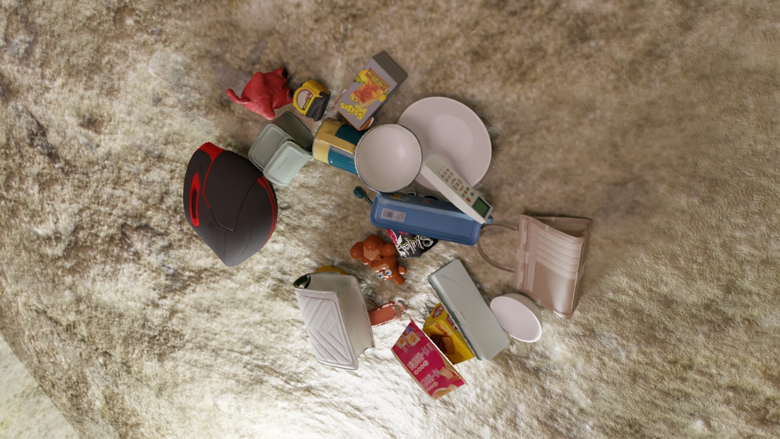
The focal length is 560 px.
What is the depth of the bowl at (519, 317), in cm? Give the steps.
Edge pixels: (492, 313), (540, 313)
Actual span ≈ 9.2 cm
Apparent span = 540 - 492 = 48 px
Distance = focal length * actual span / apparent span = 560 * 9.2 / 48 = 107.3 cm
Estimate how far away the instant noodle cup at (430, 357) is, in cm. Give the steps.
Edge pixels: (400, 335), (450, 391)
Actual span ≈ 15.6 cm
Apparent span = sqrt((450 - 400)^2 + (391 - 335)^2) = 75 px
Distance = focal length * actual span / apparent span = 560 * 15.6 / 75 = 116.5 cm
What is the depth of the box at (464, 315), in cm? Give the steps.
Edge pixels: (442, 267), (496, 355)
Actual span ≈ 20.0 cm
Apparent span = sqrt((496 - 442)^2 + (355 - 267)^2) = 103 px
Distance = focal length * actual span / apparent span = 560 * 20.0 / 103 = 108.7 cm
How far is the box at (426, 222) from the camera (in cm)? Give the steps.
Edge pixels: (371, 206), (481, 228)
Actual span ≈ 19.8 cm
Apparent span = sqrt((481 - 371)^2 + (228 - 206)^2) = 112 px
Distance = focal length * actual span / apparent span = 560 * 19.8 / 112 = 99.0 cm
